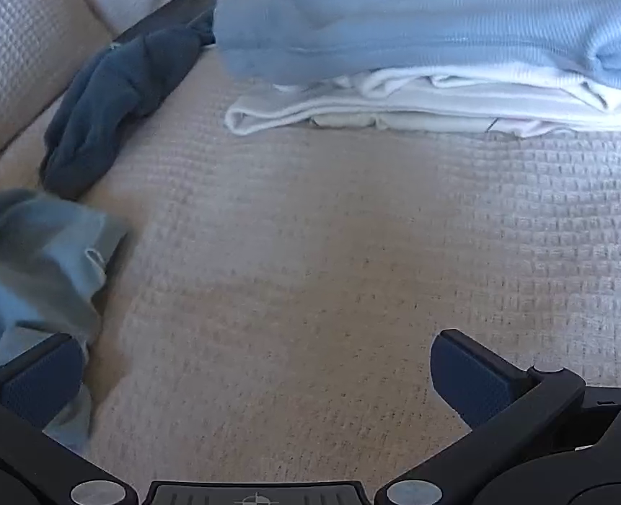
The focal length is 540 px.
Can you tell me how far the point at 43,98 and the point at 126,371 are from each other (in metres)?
0.318

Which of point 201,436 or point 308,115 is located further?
point 308,115

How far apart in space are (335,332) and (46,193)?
9.07 inches

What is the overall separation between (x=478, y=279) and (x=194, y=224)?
0.168 metres

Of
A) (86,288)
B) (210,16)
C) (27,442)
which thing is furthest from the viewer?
(210,16)

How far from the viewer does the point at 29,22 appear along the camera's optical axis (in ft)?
1.420

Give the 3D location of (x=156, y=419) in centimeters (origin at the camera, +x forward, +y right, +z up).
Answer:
(22.9, -6.8, -7.7)

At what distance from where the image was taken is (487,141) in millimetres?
297

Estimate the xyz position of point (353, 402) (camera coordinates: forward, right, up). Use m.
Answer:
(0.212, 0.018, -0.061)

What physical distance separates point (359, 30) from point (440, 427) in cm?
21.1

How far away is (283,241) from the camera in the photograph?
28.4 cm

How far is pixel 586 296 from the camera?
8.29 inches

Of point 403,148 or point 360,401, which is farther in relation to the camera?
point 403,148

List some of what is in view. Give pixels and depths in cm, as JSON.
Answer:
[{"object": "seat", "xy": [401, 250], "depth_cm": 25.9}, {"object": "dark blue garment", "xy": [112, 99], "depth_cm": 39.1}]

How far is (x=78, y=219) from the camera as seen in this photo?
323 mm

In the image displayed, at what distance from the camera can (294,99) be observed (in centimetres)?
34.2

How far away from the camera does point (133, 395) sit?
24.1 centimetres

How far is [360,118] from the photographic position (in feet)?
1.054
